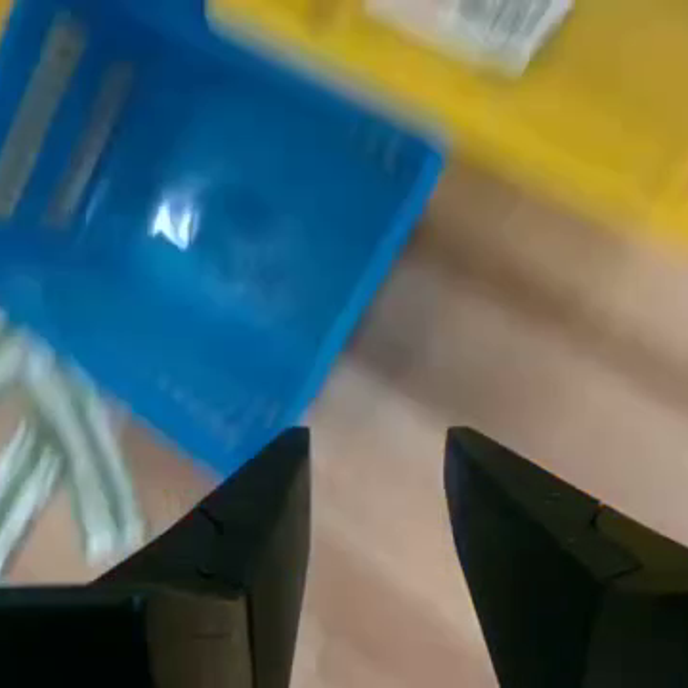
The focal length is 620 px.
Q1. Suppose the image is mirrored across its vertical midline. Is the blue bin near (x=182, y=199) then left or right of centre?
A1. right

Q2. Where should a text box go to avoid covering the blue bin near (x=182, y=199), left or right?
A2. right

